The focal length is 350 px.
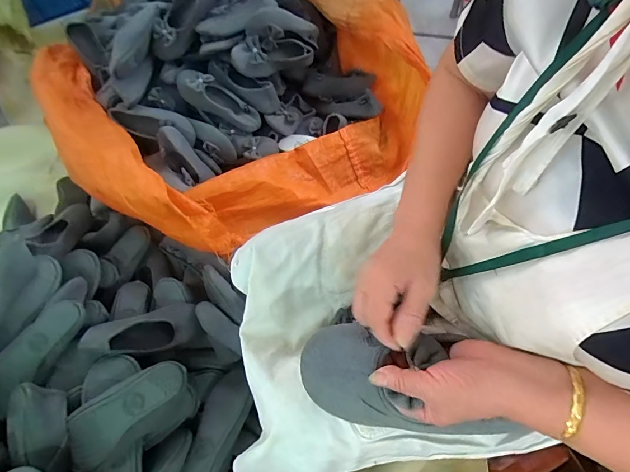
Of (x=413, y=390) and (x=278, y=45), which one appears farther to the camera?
(x=278, y=45)

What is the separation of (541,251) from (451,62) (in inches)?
9.76

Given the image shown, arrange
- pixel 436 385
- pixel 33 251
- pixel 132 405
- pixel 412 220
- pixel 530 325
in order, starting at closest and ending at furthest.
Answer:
pixel 530 325 → pixel 436 385 → pixel 412 220 → pixel 132 405 → pixel 33 251

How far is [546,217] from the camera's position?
0.787 feet

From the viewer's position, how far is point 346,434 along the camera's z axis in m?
0.384

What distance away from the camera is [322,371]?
36.0 cm

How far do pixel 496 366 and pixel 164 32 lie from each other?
3.628 ft

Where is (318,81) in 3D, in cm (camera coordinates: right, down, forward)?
(1.2, -50.3, 115.3)

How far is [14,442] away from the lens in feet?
1.838

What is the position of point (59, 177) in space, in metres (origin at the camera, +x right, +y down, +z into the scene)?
(-0.809, -0.187, 1.116)

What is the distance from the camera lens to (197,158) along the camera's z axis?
3.132 feet

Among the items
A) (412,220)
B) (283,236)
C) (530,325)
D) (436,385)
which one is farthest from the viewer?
(283,236)

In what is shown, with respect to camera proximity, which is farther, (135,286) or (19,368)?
(135,286)

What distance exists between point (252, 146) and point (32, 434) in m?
0.765

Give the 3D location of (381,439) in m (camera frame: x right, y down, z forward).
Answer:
(0.072, 0.220, 0.381)

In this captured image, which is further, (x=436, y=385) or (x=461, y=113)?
(x=461, y=113)

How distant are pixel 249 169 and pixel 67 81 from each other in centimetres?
72.4

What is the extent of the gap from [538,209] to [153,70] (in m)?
1.067

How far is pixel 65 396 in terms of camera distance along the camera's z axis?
23.90 inches

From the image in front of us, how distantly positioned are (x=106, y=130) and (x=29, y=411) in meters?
0.652

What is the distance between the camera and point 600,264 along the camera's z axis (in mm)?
204

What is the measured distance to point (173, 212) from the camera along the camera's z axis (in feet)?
2.419

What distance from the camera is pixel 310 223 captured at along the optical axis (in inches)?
19.39
